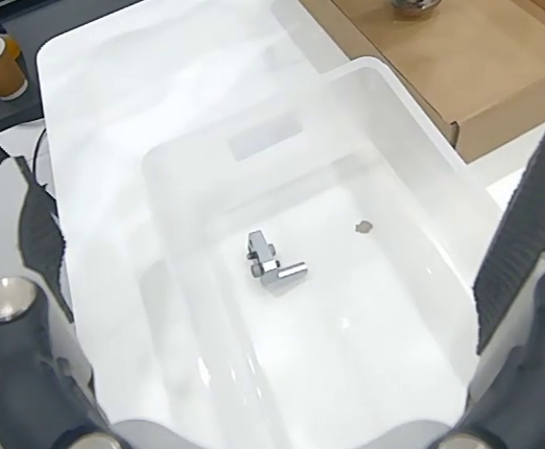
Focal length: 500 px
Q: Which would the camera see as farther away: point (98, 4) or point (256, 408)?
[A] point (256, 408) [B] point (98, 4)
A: [B]
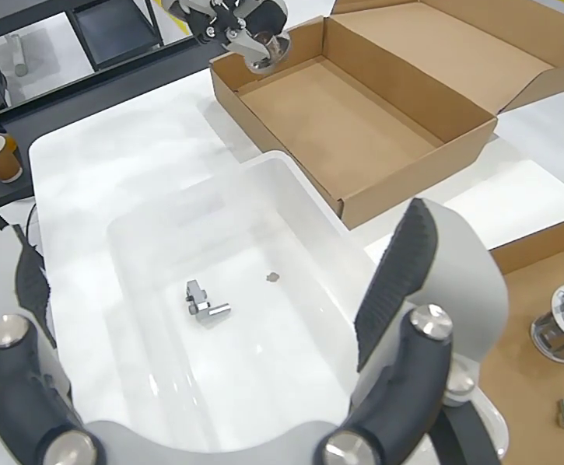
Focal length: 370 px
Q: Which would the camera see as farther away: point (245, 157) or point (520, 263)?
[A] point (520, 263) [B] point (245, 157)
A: [B]
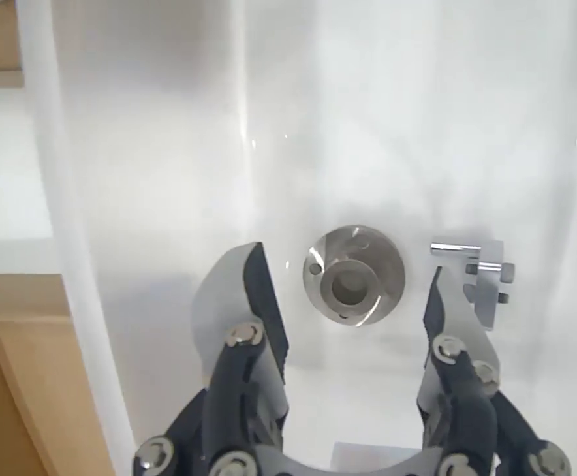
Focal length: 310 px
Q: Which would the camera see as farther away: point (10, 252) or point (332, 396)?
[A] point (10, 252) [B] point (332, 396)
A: [A]
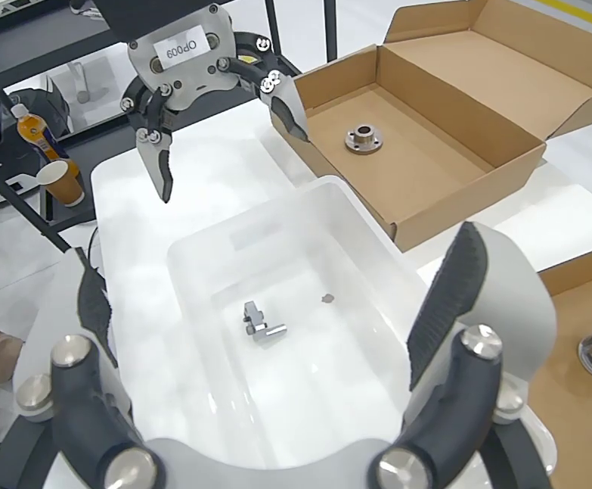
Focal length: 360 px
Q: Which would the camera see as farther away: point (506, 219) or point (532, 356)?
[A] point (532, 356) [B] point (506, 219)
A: [B]
